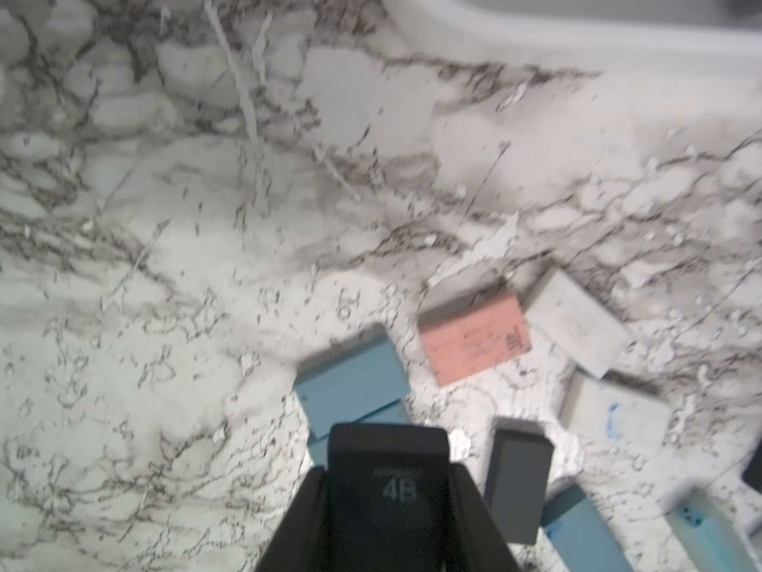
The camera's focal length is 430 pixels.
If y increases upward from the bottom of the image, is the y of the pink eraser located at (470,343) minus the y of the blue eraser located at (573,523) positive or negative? positive
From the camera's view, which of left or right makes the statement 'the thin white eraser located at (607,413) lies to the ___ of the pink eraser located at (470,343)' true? right
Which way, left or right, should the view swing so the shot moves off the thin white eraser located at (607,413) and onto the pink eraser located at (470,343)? left
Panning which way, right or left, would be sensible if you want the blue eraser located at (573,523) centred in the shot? right
